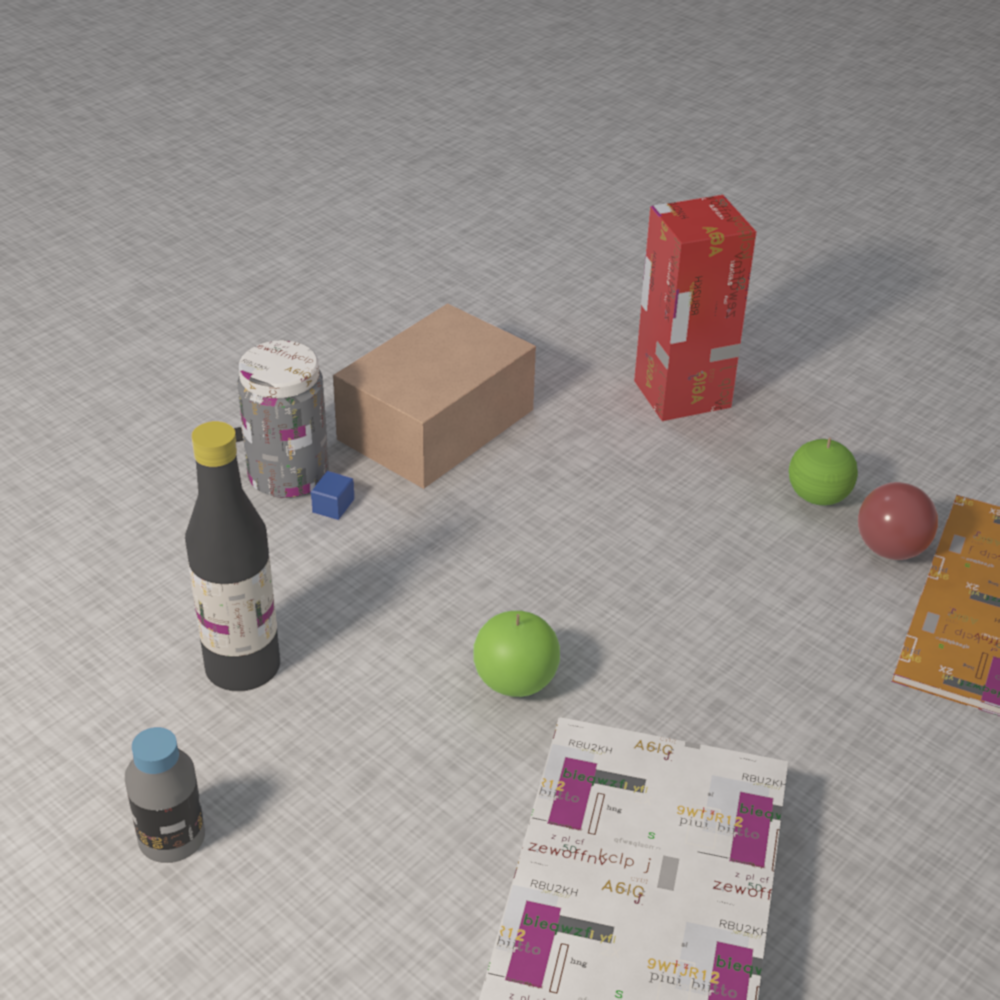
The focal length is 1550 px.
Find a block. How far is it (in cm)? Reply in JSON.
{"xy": [332, 495], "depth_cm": 134.7}
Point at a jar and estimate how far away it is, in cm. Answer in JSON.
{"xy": [283, 418], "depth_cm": 131.9}
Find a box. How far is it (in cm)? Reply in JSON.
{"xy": [693, 305], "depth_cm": 140.1}
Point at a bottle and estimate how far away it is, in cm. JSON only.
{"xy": [164, 797], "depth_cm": 103.8}
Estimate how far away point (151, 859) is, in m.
1.083
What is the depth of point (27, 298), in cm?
162.2
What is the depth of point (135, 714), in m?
1.186
